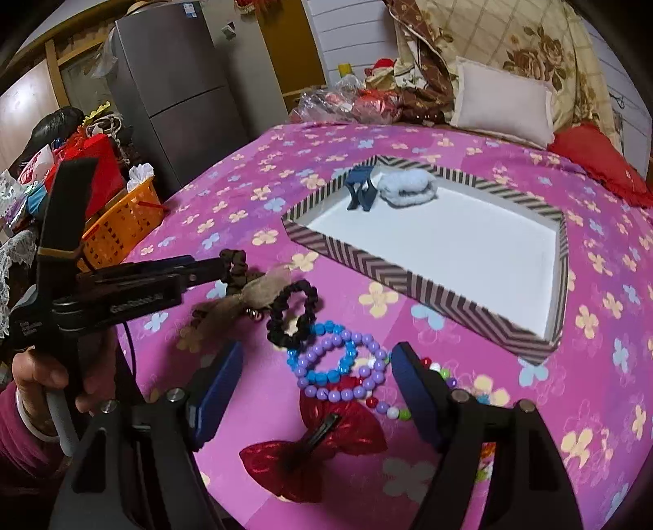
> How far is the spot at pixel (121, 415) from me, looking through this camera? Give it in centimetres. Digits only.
6
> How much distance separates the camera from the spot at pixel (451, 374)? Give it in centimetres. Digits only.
17
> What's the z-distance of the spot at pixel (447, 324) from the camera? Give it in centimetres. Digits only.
20
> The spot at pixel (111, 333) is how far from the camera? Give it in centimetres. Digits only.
14
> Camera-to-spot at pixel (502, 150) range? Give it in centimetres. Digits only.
40
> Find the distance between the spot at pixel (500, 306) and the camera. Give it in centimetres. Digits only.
19
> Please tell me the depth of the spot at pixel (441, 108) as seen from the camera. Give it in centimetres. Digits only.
66
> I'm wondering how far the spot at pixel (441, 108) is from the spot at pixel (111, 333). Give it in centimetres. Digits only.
105
